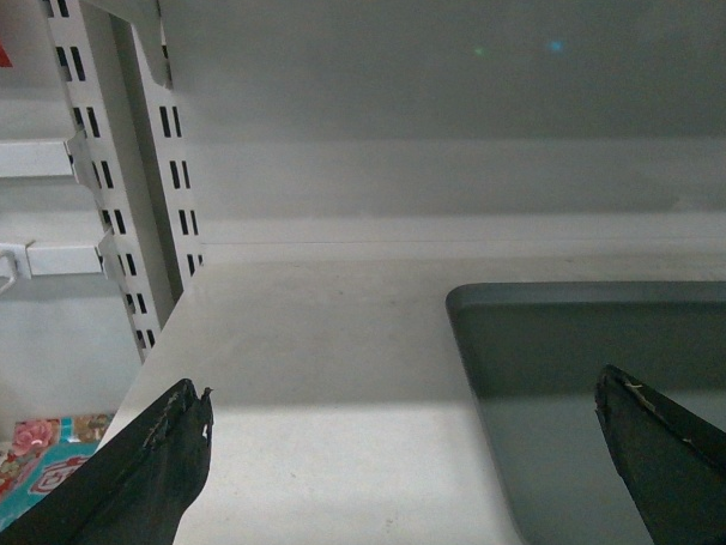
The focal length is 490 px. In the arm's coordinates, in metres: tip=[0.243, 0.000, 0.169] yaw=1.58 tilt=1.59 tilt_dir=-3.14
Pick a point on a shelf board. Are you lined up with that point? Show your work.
Shelf board: pixel (319, 341)
Spot straight below the gripper: below the picture
Offset right in the picture: about -0.031 m
Offset up in the picture: about 0.231 m
Picture right, in the arm's axes = (cos(yaw), sin(yaw)) = (cos(1.58), sin(1.58)) = (-0.009, 1.000)
Picture up, in the arm's axes = (-sin(yaw), cos(yaw)) = (-1.000, -0.009)
Move = offset right * picture right + offset up * picture up = -0.031 * (-0.009, 1.000) + 0.231 * (-1.000, -0.009) = (-0.231, -0.033) m
Target = tip + move = (0.243, 0.000) + (-0.231, -0.033) = (0.012, -0.033) m
Length of the move = sqrt((-0.231)^2 + (-0.033)^2) = 0.233 m
Lined up (within 0.02 m)? 0.233 >= 0.02, so no
